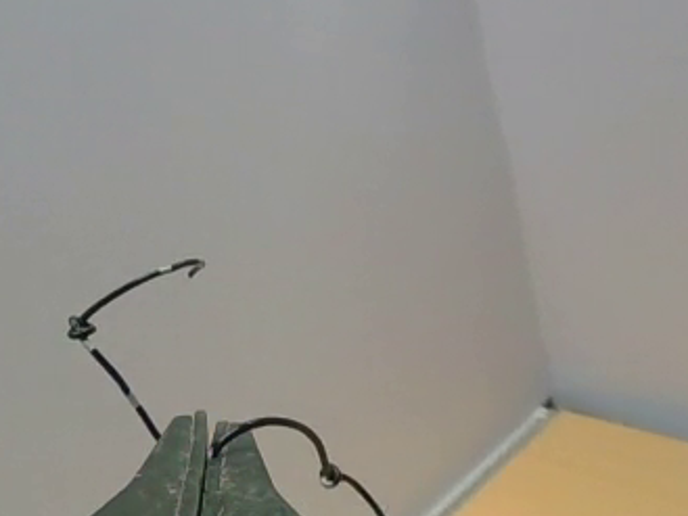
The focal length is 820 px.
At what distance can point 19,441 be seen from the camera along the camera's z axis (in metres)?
0.668

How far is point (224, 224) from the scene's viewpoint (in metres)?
0.793

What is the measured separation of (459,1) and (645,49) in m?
0.211

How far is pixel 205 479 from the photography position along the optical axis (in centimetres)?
10.7

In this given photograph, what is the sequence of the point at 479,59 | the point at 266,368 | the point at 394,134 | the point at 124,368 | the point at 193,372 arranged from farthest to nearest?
the point at 479,59
the point at 394,134
the point at 266,368
the point at 193,372
the point at 124,368

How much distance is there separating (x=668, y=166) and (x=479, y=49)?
253 millimetres

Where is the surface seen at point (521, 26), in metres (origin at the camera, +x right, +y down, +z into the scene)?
(0.196, -0.258, 0.980)

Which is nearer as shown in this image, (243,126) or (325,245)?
(243,126)

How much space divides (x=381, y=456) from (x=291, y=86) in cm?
45.0

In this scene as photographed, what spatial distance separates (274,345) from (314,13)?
1.101 feet

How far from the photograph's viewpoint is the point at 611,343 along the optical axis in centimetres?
110.1

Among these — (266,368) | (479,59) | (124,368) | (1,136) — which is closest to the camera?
(1,136)

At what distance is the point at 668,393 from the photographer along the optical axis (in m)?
1.074

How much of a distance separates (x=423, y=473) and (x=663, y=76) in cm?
53.0

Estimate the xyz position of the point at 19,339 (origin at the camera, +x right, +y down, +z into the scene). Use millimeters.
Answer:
(-273, 68, 660)

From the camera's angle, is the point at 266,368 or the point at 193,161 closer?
the point at 193,161

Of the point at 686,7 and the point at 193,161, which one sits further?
the point at 686,7

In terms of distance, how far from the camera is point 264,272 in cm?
83.4

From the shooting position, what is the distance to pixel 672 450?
3.477 ft

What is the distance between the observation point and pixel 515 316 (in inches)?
44.77

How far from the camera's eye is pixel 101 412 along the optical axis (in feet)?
2.364

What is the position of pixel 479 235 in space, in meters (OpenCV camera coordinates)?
(0.167, -0.026, 1.063)

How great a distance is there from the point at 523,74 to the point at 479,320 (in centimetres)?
30.6
